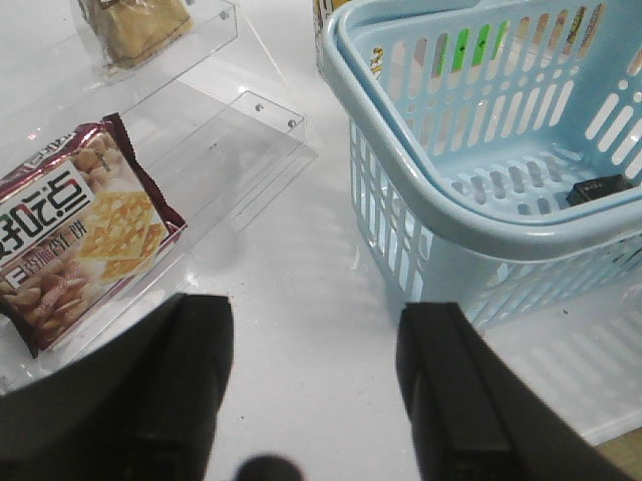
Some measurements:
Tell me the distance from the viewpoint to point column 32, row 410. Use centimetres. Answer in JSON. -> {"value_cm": 6.9}
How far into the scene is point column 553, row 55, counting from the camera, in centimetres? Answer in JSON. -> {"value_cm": 44.2}
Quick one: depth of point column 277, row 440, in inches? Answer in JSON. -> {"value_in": 13.5}
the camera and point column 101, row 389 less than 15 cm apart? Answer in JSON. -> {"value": true}
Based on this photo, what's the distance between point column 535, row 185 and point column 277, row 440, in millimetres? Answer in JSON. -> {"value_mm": 337}
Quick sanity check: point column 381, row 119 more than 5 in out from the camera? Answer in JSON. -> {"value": true}
